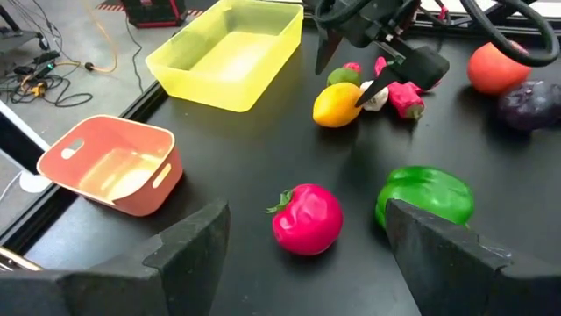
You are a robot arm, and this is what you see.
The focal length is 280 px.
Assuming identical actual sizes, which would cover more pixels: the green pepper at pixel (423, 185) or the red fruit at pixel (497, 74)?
The green pepper
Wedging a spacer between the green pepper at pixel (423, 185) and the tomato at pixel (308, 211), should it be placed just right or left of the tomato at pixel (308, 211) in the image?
Right
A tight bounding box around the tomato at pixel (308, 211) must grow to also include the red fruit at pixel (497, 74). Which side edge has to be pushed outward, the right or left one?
Right
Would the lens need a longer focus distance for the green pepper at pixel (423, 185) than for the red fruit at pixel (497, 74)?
No
